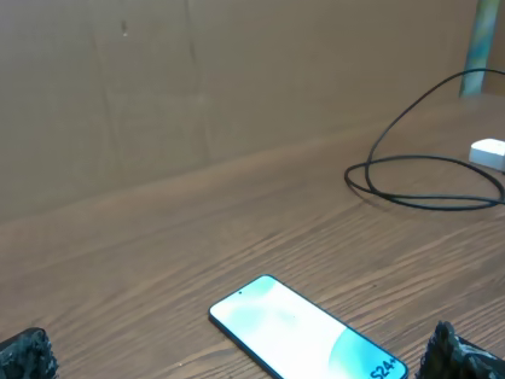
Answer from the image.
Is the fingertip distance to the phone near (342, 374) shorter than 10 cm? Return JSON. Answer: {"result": false}
